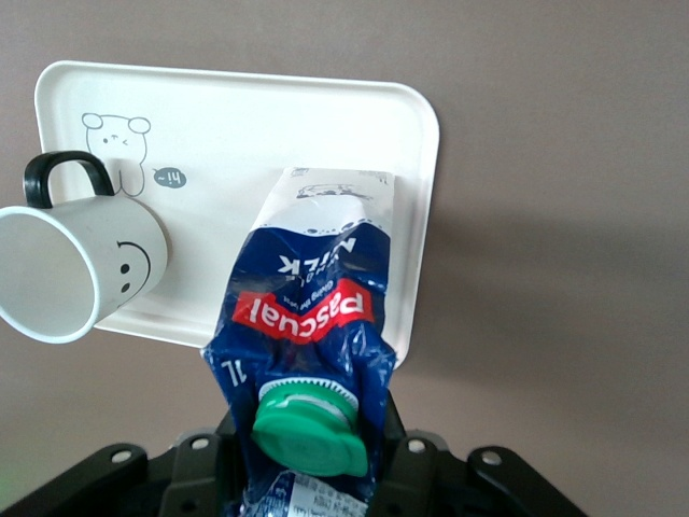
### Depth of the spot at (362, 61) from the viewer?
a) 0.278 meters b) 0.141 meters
a)

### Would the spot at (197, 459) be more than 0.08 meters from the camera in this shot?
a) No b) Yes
b)

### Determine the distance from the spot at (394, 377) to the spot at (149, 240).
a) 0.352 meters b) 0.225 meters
b)

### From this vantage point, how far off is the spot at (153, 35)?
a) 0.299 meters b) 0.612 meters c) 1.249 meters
a)

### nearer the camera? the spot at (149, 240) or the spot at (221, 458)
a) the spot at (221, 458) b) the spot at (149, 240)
a)

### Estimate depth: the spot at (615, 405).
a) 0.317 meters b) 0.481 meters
a)

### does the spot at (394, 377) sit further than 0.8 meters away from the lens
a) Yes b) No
b)

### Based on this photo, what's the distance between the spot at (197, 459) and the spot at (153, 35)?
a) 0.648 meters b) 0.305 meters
b)

